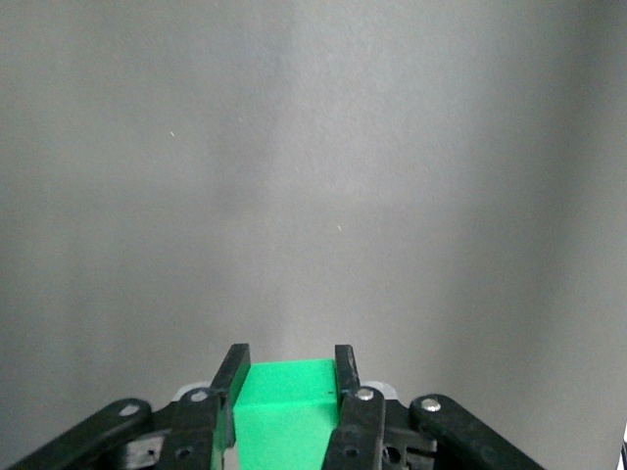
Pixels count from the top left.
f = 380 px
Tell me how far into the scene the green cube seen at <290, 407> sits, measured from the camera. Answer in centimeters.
11.8 centimeters.

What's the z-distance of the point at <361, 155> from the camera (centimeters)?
29.1 centimeters.

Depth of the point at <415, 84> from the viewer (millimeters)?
288 millimeters.

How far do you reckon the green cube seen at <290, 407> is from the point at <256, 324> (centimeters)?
18.7 centimeters.

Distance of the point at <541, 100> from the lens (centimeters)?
30.6 centimeters.

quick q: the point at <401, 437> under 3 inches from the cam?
No.

